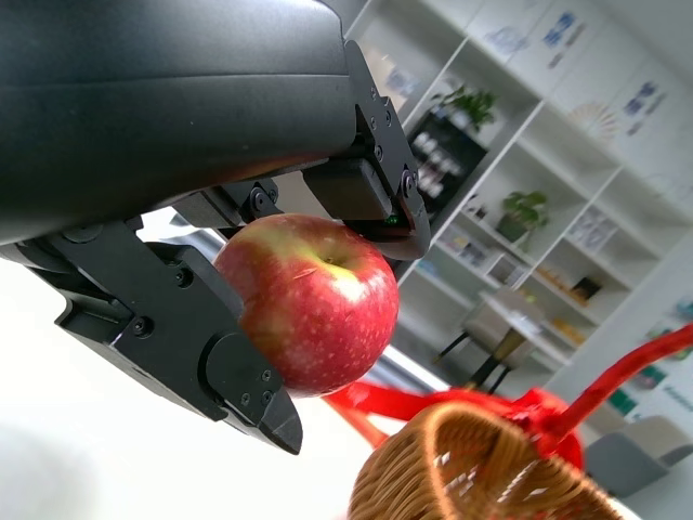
1. Which is closer to where the photo was taken from, the spot at (354, 163) or the spot at (318, 39)?
the spot at (318, 39)
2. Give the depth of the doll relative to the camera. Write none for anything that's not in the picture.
none
3. Which of the spot at (129, 311) or the spot at (620, 444) is the shorter distance from the camera?
the spot at (129, 311)
4. is the apple further away than 7cm from cam
Write none for anything that's not in the picture.
yes
